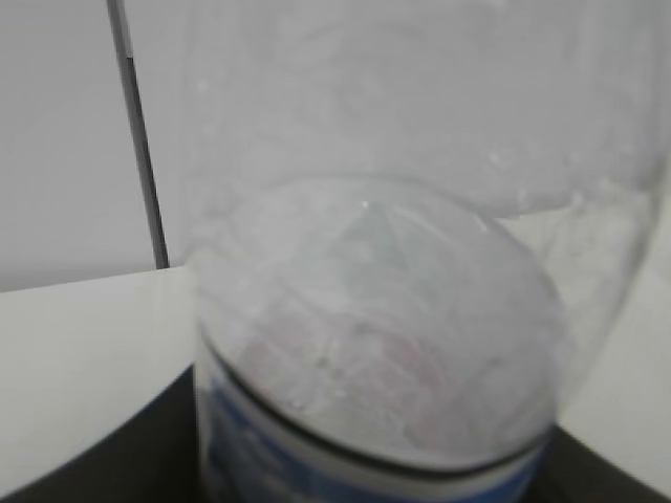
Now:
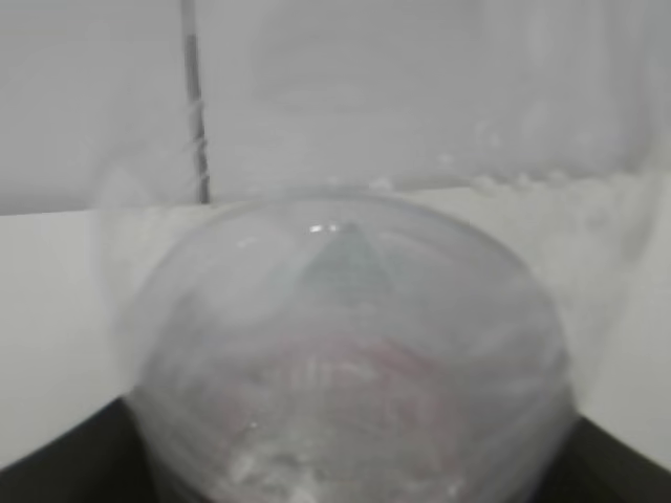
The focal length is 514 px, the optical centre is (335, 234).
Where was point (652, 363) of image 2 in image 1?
[575, 397]
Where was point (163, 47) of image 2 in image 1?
[113, 131]
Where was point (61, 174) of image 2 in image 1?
[22, 251]
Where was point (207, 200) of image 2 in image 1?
[166, 262]
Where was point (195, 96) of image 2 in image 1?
[148, 171]
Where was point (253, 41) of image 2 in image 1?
[199, 118]
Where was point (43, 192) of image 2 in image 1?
[6, 269]
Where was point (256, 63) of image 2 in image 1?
[204, 137]
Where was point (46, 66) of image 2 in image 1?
[2, 156]
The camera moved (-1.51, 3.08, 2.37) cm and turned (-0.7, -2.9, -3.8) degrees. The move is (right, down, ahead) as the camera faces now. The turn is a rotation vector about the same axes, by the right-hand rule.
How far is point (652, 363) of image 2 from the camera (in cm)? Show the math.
Same point in image 1: (575, 397)
Lens distortion: small
With the camera's turn undone = (575, 397) rotated by (0.7, 2.9, 3.8) degrees = (595, 411)
Shift in x = 595 - 652 = -57 px
Pixels from centre = 595 - 335 = 260 px
Depth = (focal length * move right - pixels from centre * move ahead) / shift = (514 * (-1.51) - 260 * 2.37) / (-57) = (-776.14 - 616.2) / (-57) = -1392.34 / (-57) = 24.4 cm
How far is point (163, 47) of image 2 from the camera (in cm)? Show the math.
Same point in image 1: (113, 131)
Lens distortion: small
With the camera's turn undone = (113, 131) rotated by (0.7, 2.9, 3.8) degrees = (150, 113)
Shift in y = 113 - 47 = 66 px
Pixels from centre = 113 - 234 = -121 px
Depth = (focal length * move down - pixels from centre * move ahead) / shift = (514 * 3.08 - (-121) * 2.37) / 66 = (1583.12 - (-286.77)) / 66 = 1869.89 / 66 = 28.3 cm
